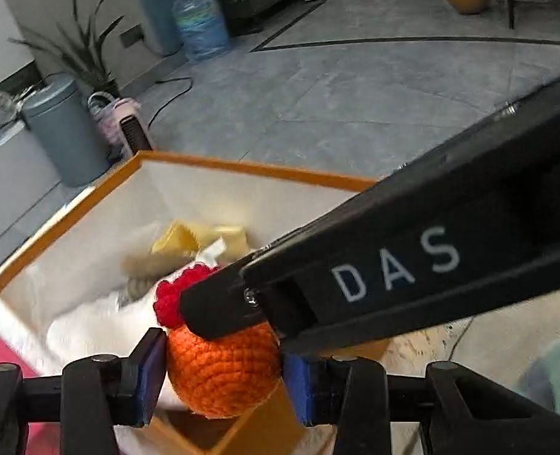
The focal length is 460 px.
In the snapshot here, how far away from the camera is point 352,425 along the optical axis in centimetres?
7.6

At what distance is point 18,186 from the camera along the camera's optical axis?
62.60 inches

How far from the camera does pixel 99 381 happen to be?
0.289ft

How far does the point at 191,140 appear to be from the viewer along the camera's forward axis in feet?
5.503

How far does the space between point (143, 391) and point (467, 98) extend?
1483 millimetres

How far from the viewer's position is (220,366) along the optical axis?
0.119 meters

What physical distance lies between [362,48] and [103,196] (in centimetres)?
177.2

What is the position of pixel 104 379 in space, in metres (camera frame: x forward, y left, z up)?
(0.093, 0.039, -0.034)

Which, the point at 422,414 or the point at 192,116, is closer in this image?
the point at 422,414

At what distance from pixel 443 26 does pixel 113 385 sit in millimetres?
2213

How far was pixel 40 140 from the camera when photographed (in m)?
1.576

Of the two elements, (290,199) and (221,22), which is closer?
(290,199)

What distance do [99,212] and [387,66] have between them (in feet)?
5.070

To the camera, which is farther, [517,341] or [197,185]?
[197,185]

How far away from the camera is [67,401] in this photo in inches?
3.04

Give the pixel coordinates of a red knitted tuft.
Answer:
[173, 298]

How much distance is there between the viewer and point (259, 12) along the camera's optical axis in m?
2.530

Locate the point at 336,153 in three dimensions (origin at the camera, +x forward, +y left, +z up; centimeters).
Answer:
(132.1, -16.5, 21.5)
